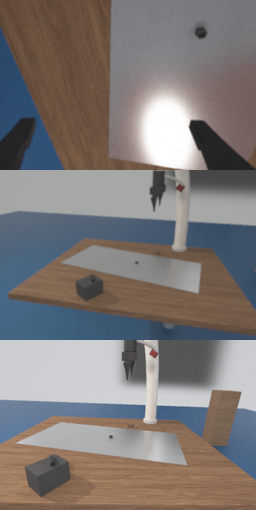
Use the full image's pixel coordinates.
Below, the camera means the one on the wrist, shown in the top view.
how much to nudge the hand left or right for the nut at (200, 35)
15.3 cm to the right
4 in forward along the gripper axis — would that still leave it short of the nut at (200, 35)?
Yes
